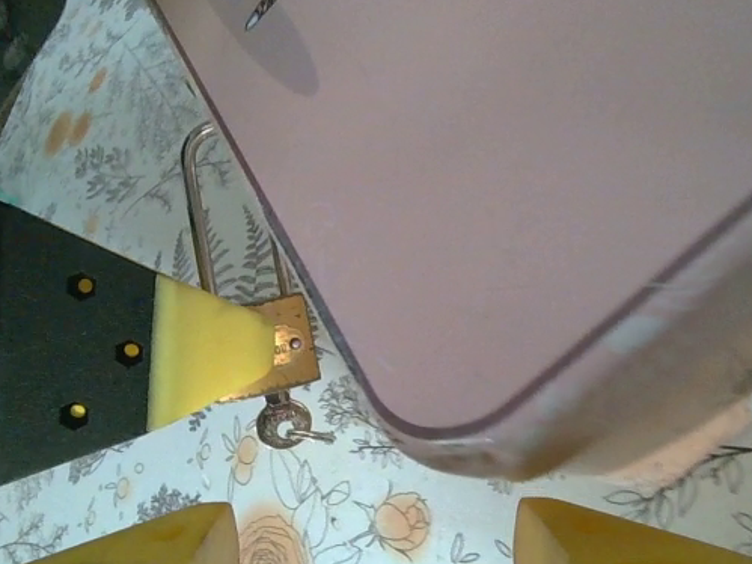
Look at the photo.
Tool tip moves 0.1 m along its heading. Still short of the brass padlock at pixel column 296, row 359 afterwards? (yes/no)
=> no
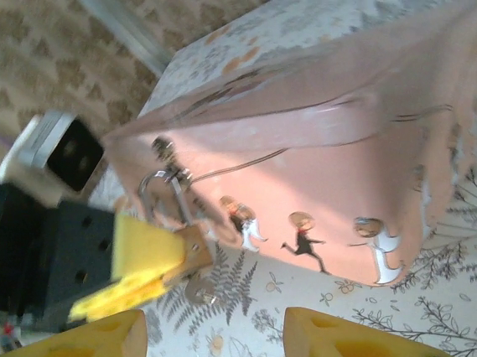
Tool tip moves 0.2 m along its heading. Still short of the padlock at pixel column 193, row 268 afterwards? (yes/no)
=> no
